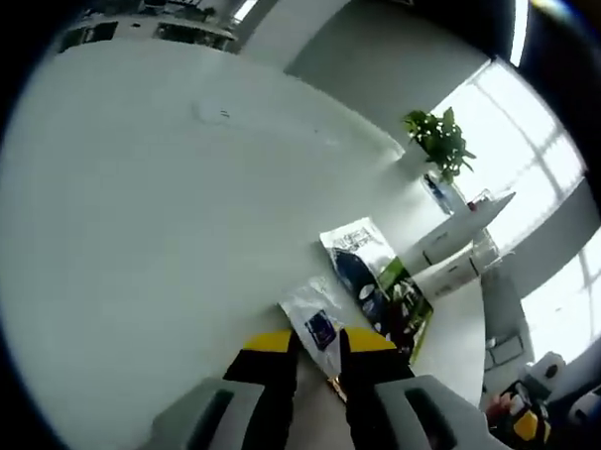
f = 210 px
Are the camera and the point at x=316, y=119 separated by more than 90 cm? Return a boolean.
False
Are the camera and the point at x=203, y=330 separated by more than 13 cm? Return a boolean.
False
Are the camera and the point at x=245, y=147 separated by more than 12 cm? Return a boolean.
True
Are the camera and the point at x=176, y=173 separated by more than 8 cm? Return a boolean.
True
